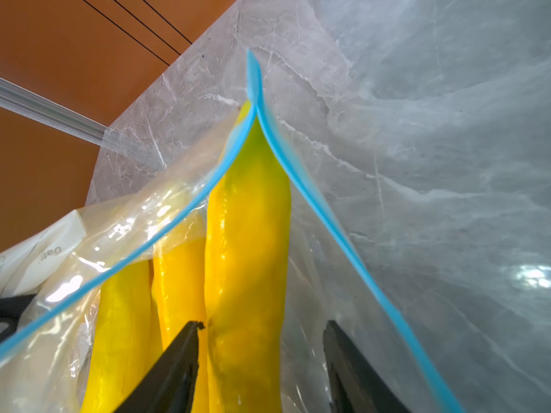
Operator: Estimate the straight-line distance from the gripper tips to the yellow banana located at (x=253, y=374). Answer in cm.
Robot: about 1.5 centimetres
